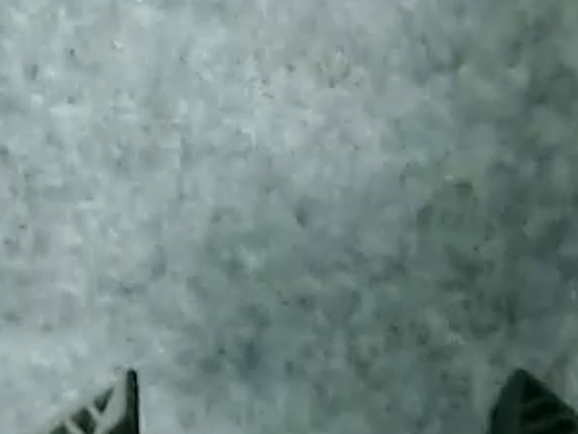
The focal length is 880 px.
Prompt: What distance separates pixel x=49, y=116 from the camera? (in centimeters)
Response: 16 centimeters

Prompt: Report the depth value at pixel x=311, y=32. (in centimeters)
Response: 15 centimeters

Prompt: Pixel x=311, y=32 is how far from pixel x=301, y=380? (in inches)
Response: 2 inches

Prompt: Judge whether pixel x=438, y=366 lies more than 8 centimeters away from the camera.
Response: yes

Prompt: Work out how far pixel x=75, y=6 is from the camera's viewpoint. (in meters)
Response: 0.16 meters

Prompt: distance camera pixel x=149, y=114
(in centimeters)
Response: 15 centimeters

